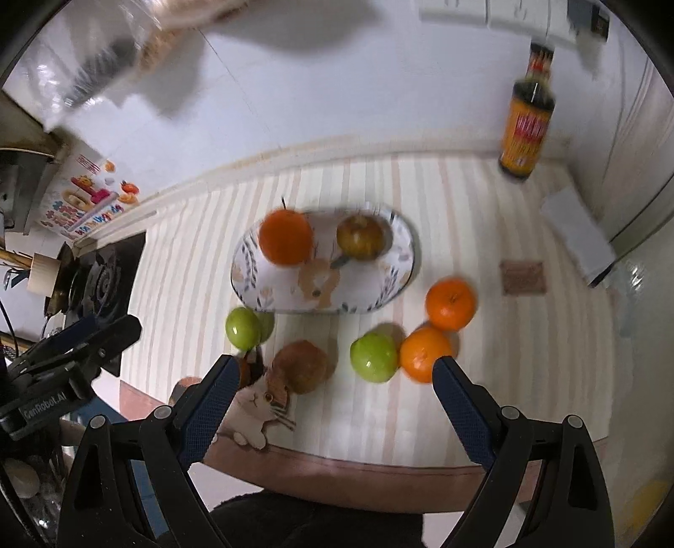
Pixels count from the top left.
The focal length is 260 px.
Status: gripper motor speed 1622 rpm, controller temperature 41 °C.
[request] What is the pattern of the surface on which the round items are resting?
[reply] The surface has a pattern of pale stripes.
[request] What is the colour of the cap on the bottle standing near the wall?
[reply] Black or very dark
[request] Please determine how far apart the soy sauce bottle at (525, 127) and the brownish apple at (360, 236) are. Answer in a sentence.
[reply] The vector from the soy sauce bottle at (525, 127) to the brownish apple at (360, 236) has a length of 28.6 cm.
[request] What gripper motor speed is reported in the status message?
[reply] The reported gripper motor speed is 1622 rpm.
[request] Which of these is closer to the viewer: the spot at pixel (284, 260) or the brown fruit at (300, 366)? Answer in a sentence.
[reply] Between the spot at pixel (284, 260) and the brown fruit at (300, 366), the lens is nearest to the brown fruit at (300, 366).
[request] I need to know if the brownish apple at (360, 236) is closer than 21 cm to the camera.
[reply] nope
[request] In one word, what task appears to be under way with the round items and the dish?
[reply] Sorting
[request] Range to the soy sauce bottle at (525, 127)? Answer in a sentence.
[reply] Measured from the camera, the soy sauce bottle at (525, 127) is 23.1 cm away.
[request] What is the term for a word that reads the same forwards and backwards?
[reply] Such a word is called a palindrome.
